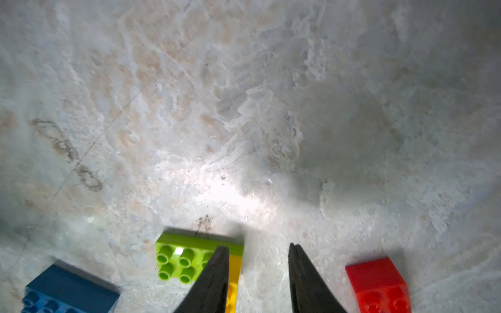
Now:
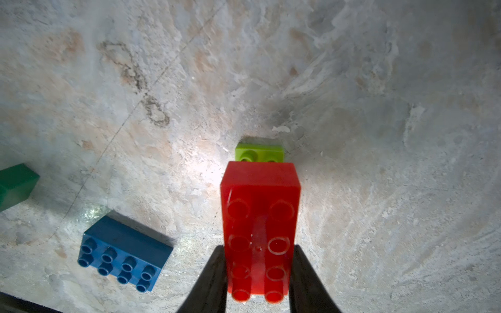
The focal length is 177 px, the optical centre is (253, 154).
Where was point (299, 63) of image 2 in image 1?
[213, 142]
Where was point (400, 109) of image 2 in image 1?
[313, 183]
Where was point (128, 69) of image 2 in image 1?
[59, 142]
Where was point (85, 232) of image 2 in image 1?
[29, 285]
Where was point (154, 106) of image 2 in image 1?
[87, 173]
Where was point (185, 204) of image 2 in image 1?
[126, 257]
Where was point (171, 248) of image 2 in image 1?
[117, 294]
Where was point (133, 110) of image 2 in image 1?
[68, 177]
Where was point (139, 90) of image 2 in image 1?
[71, 160]
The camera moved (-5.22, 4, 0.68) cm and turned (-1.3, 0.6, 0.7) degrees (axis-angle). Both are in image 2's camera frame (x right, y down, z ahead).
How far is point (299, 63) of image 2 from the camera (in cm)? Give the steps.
In image 1: (213, 142)
Lens distortion: small, but non-square pixels can throw off triangulation
Estimated depth ≈ 10.1 cm
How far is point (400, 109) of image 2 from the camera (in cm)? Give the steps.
In image 1: (313, 183)
Lens distortion: small
Without the rotation = (313, 183) rotated by (1.3, -0.6, -0.7) degrees = (311, 178)
Parallax in x = 311 - 400 = -89 px
Pixels from centre = 311 - 253 = 58 px
Depth = (focal length * move right - pixels from centre * move ahead) / parallax = (177 * (-5.22) - 58 * 0.68) / (-89) = (-923.94 - 39.44) / (-89) = -963.38 / (-89) = 10.8 cm
